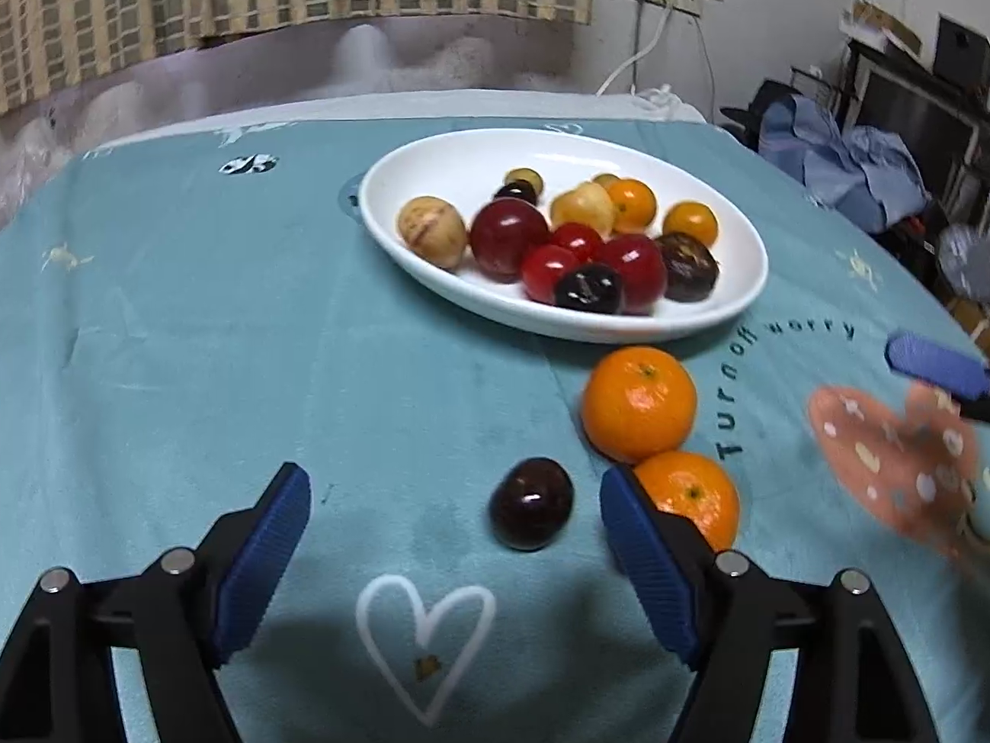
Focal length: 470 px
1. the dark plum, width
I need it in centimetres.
3.1 cm.
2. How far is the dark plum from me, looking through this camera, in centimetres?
13.5 cm.
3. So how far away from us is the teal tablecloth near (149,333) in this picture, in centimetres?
21.1 cm.
